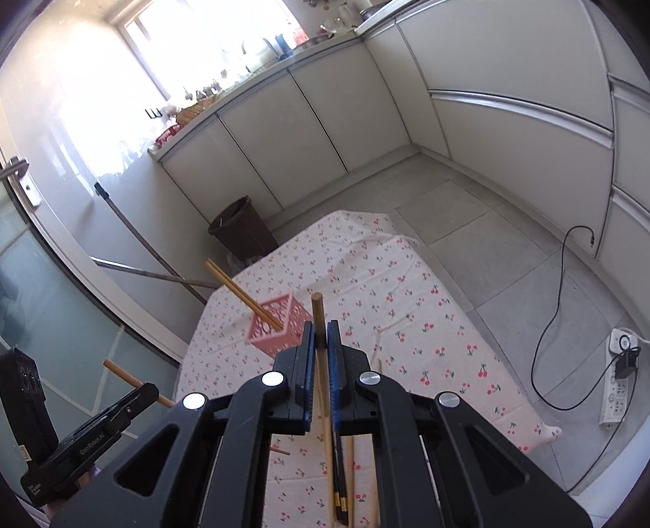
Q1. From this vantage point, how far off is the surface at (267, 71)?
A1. 895 mm

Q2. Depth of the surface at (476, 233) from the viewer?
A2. 711 mm

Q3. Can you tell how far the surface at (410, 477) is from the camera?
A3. 38 mm

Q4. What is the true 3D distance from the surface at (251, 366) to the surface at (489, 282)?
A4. 616 mm

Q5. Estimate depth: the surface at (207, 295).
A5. 962 mm

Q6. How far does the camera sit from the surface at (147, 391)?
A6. 161 mm

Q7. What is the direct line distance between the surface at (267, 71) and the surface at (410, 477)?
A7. 1295 mm

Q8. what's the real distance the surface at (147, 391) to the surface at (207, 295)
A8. 865 mm

